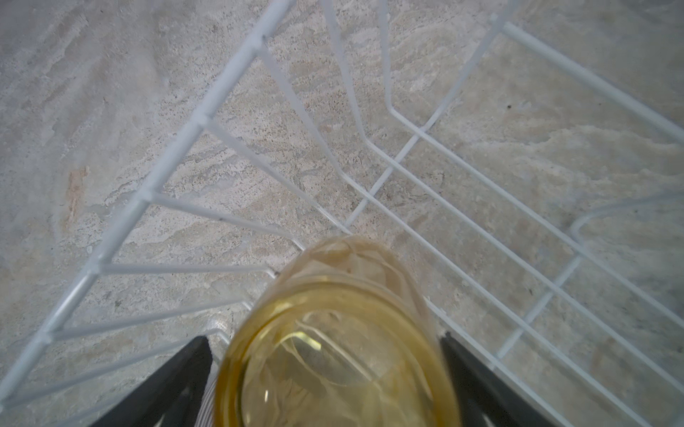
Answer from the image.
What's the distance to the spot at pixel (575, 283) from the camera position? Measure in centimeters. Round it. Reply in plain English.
Seen from the camera, the spot at pixel (575, 283) lies at a depth of 15 centimeters.
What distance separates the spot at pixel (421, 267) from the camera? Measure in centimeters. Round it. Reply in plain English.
The estimated depth of the spot at pixel (421, 267) from the camera is 17 centimeters.
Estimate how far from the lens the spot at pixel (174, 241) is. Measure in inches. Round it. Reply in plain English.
The camera is separated from the spot at pixel (174, 241) by 8 inches.
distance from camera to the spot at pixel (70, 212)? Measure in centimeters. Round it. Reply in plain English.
The camera is separated from the spot at pixel (70, 212) by 21 centimeters.
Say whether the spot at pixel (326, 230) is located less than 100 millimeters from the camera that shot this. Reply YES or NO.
NO.
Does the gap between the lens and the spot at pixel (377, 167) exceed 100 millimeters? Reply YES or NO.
YES.
